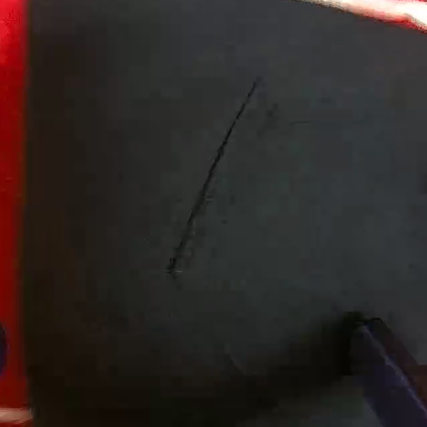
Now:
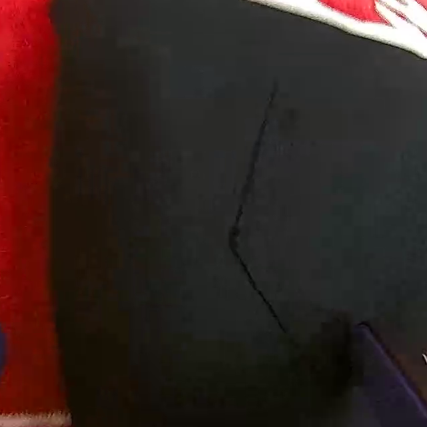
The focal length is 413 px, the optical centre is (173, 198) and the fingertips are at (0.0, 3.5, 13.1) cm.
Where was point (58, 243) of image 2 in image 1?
[29, 250]
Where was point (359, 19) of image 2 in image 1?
out of view
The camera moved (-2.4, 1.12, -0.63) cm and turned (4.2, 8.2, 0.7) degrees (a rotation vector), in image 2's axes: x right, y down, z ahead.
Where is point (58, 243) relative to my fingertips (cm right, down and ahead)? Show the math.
In image 1: (29, 250)
Lens distortion: small
With the camera's turn undone = (29, 250) rotated by (-4.2, -8.2, -0.7) degrees = (-43, 288)
Parallax in x = -43 − 58 = -101 px
Pixels from centre = -43 − 173 = -216 px
Depth = (focal length × move right − pixels from centre × move ahead) ÷ parallax = (413 × (-2.4) − (-216) × (-0.63)) ÷ (-101) = (-991.2 − 136.08) ÷ (-101) = -1127.28 ÷ (-101) = 11.2 cm
Right of the camera = (x − centre x) × depth ÷ focal length = (58 − 173) × 11.2 ÷ 413 = -3.1 cm
Down from the camera = (y − centre y) × depth ÷ focal length = (243 − 198) × 11.2 ÷ 413 = 1.2 cm
From the fingertips = (right, down, depth) − fingertips = (-3.1, 1.2, 11.2) − (0.0, 3.5, 13.1) = (-3.1, -2.3, -1.9) cm
Between the fingers? no
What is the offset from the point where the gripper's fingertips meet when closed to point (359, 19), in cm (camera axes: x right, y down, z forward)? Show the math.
In image 1: out of view, so can't triangulate
Estimated depth ≈ 27.3 cm
Right of the camera ≈ 14.4 cm
Down from the camera ≈ -13.8 cm
From the fingertips = (right, down, depth) − fingertips = (14.4, -13.8, 27.3) − (0.0, 3.5, 13.1) = (14.4, -17.3, 14.2) cm
Between the fingers? no
